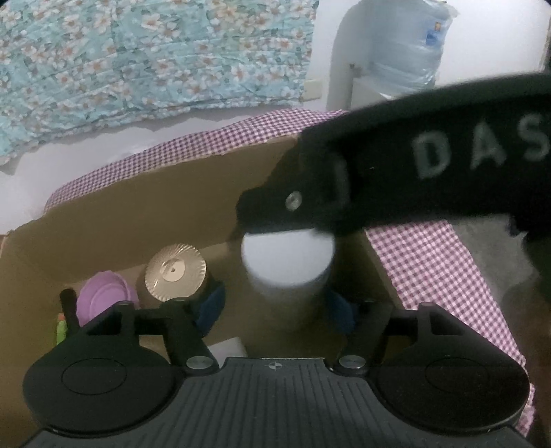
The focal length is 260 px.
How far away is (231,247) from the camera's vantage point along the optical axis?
257 mm

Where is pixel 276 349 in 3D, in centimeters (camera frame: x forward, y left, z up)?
(19.7, 0.0, -10.2)

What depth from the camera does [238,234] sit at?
0.839ft

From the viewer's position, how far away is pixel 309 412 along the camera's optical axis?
0.145 ft

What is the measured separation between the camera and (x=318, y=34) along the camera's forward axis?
67.9 cm

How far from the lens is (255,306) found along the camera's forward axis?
221 millimetres

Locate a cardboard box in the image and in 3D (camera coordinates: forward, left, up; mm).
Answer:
[120,221], at (194, 134, 4)

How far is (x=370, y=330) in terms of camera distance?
0.078 m

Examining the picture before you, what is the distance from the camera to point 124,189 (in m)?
0.173

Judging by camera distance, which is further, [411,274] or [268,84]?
[268,84]

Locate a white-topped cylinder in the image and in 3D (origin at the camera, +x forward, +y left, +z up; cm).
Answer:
(288, 262), at (13.1, -0.6, -1.9)

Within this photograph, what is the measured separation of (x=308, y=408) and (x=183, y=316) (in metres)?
0.060

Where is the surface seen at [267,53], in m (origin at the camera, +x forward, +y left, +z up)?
(0.682, 0.029, 0.537)

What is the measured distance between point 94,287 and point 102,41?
0.683m

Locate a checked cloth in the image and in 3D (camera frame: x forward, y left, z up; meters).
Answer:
(430, 268), at (0.237, -0.163, -0.046)

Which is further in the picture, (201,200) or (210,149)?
(210,149)

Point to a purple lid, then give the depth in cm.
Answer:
[103,297], 20.9 cm

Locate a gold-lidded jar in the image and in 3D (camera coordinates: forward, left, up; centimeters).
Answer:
(175, 271), at (19.7, 8.2, -3.7)

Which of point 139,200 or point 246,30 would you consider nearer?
point 139,200

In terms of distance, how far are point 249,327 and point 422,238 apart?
20.6 centimetres

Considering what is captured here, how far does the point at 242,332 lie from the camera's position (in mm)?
207

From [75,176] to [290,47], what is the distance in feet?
2.891
